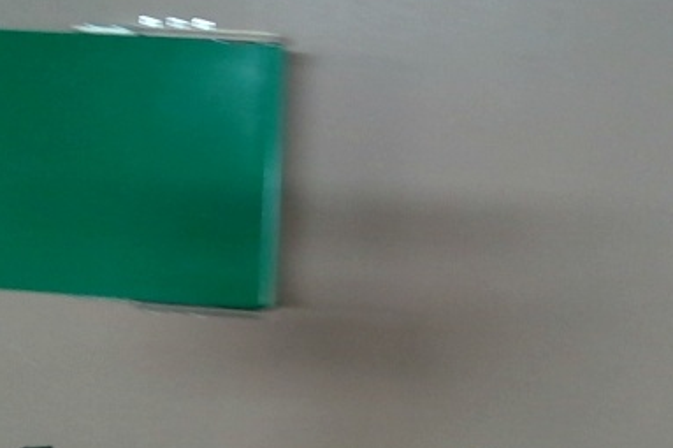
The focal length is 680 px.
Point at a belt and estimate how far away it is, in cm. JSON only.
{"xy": [4, 160], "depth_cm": 37.7}
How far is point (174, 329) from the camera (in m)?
0.472
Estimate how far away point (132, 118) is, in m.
0.369
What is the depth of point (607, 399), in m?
0.464
